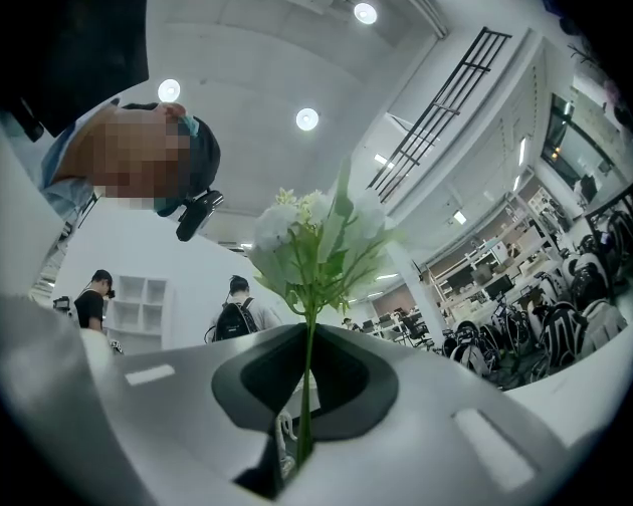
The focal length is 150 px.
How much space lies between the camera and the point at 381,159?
176.29 inches

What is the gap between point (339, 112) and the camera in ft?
10.616

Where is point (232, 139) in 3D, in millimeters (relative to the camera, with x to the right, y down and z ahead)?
(-2360, -3218, 3318)

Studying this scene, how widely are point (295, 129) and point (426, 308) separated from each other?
16.878 feet

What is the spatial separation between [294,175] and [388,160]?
3.099 meters

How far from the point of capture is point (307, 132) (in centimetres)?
363.3

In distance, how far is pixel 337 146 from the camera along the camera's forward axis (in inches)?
148.89

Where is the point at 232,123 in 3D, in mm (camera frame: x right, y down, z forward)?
(-2246, -3470, 2984)

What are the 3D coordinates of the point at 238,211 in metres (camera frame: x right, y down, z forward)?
(-3.024, -1.617, 5.377)

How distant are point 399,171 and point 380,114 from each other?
1.654 meters

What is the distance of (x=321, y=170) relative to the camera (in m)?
4.458

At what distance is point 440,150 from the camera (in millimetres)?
1664

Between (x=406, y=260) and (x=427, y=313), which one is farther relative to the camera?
(x=406, y=260)

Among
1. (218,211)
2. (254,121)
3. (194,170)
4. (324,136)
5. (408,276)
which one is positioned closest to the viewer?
(194,170)

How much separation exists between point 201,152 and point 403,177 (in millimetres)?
3366

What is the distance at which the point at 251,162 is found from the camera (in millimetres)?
4059

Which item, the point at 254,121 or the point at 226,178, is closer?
the point at 254,121

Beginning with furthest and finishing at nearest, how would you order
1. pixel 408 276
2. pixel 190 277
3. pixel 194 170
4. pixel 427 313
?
pixel 408 276, pixel 427 313, pixel 190 277, pixel 194 170

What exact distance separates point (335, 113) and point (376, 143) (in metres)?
1.615

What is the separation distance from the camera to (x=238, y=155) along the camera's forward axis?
3767mm

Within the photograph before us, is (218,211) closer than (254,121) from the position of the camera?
No

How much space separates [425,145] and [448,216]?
1.790 m

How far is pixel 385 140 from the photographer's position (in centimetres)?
392.4
